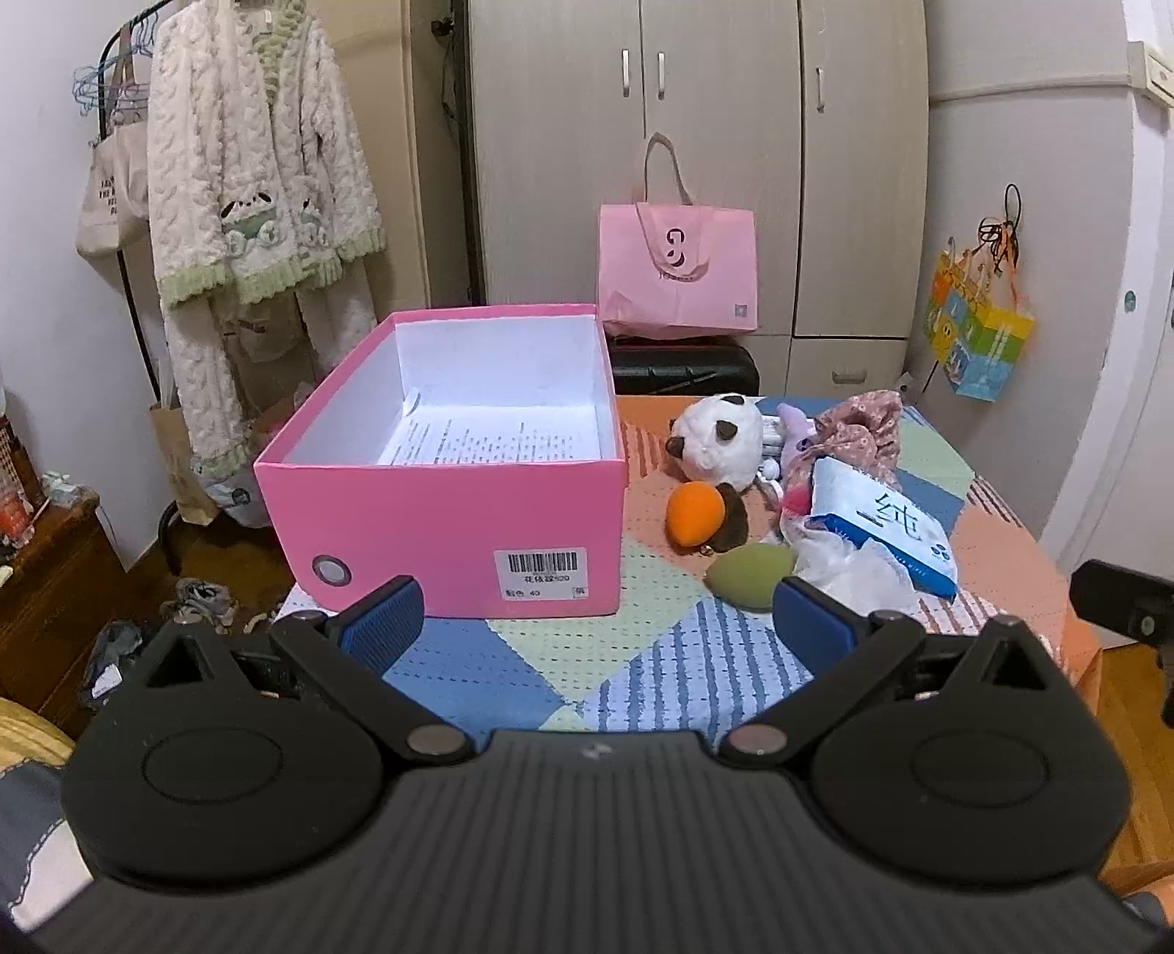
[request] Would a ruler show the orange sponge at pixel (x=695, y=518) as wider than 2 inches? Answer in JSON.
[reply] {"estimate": false}
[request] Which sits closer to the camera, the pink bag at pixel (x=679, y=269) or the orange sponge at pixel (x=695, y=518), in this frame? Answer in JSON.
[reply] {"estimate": "orange sponge"}
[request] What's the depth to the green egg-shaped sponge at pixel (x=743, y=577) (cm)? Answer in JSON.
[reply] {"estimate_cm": 31.0}
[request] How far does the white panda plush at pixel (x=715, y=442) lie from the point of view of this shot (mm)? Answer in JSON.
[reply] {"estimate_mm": 398}
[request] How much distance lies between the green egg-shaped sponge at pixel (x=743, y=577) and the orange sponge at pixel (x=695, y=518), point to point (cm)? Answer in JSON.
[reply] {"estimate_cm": 5.8}
